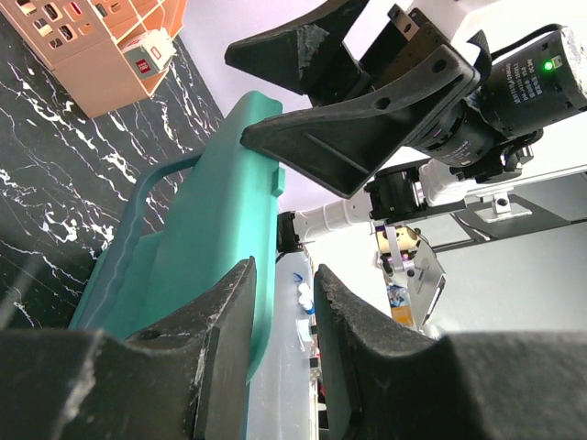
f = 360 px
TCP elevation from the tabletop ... 27.0 centimetres
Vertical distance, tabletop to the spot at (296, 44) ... 28.1 centimetres
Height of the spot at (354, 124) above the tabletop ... 31.0 centimetres
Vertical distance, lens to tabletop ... 31.7 centimetres
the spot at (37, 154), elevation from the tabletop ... 0.0 centimetres
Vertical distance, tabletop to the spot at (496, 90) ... 40.6 centimetres
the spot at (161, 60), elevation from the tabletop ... 11.9 centimetres
